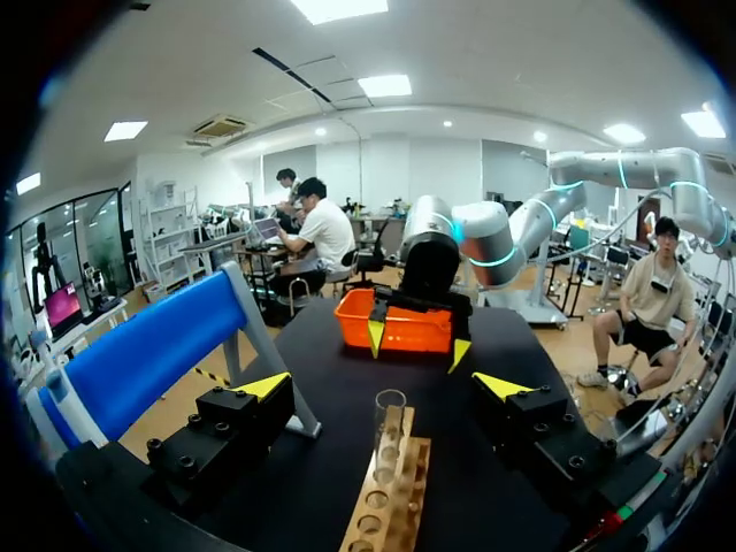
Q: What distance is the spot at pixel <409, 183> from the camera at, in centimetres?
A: 479.8cm
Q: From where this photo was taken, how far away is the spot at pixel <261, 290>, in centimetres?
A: 241.0cm
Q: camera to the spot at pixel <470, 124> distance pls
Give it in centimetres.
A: 343.1cm
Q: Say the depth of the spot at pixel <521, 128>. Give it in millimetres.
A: 3059mm
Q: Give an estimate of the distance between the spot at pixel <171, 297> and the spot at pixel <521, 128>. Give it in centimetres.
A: 483.1cm
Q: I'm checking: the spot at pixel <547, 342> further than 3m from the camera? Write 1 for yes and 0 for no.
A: 0
